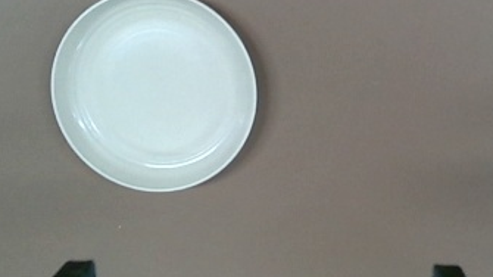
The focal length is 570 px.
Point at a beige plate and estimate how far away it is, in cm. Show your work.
Position in the image: (152, 90)
Endpoints: (50, 90), (256, 90)
Size in pixels = 256 - 50 = 206 px
Actual size ≈ 20.0 cm
Distance = focal length · actual size / size in pixels = 570 · 20.0 / 206 = 55.3 cm
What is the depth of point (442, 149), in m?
0.573
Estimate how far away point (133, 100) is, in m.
0.565
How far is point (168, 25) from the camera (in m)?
0.549
